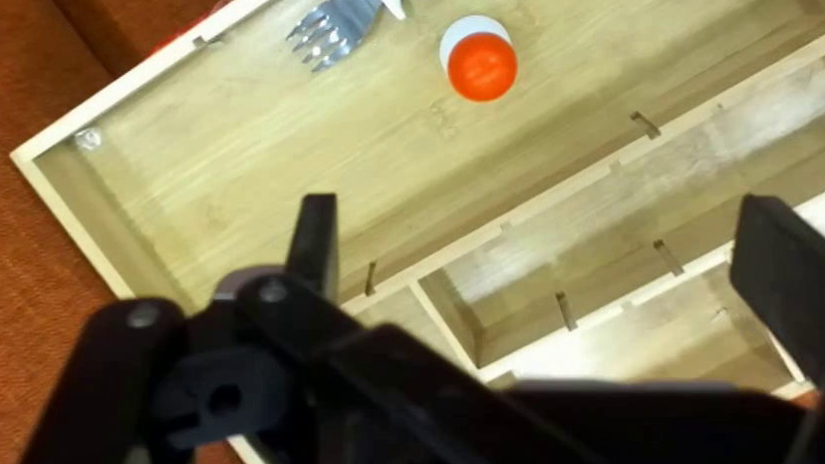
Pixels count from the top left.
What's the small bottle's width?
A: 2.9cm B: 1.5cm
A
